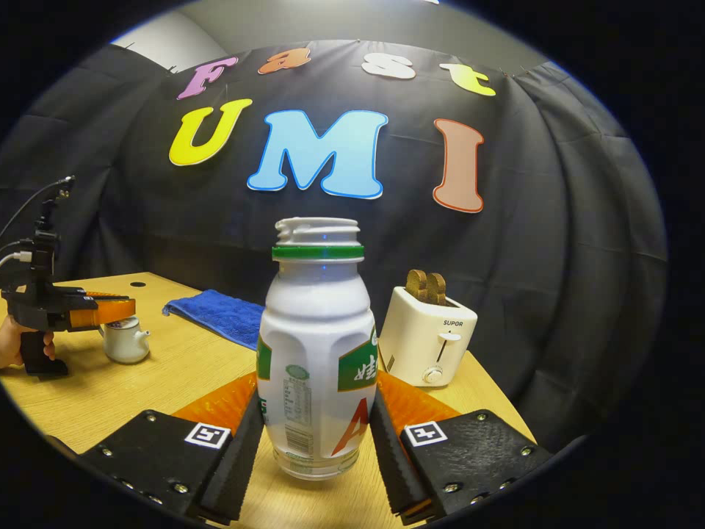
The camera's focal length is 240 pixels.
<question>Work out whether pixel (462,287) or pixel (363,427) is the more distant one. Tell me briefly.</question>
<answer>Pixel (462,287), I'd say.</answer>
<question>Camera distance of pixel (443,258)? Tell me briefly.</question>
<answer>Maybe 56.2 cm.</answer>
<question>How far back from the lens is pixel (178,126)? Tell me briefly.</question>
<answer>Its depth is about 53.7 cm.</answer>
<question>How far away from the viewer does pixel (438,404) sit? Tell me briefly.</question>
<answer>Somewhere near 8.7 cm.</answer>
